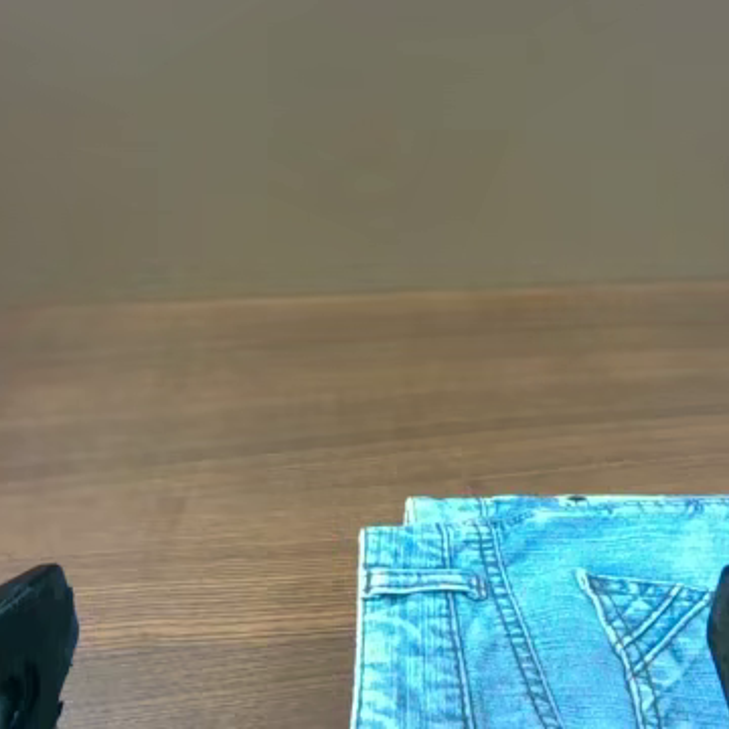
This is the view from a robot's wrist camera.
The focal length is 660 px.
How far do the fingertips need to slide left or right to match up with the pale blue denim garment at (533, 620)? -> Estimate: 0.055 meters right.
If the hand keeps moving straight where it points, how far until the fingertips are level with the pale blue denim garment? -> 0.120 meters forward.
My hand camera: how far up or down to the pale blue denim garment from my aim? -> Roughly 0.135 meters down.
